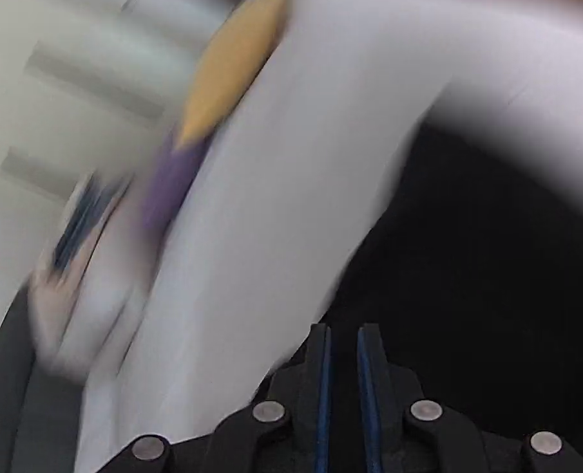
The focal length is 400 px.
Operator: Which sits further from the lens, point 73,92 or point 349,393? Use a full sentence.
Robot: Of point 349,393 and point 73,92, the one with the larger depth is point 73,92.
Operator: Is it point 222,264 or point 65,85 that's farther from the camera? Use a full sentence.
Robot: Checking point 222,264 against point 65,85, the farther from the camera turns out to be point 65,85.
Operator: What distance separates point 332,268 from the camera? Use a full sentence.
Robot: From the lens, point 332,268 is about 318 mm away.
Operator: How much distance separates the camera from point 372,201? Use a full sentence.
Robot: From the viewpoint of this photo, point 372,201 is 301 mm away.
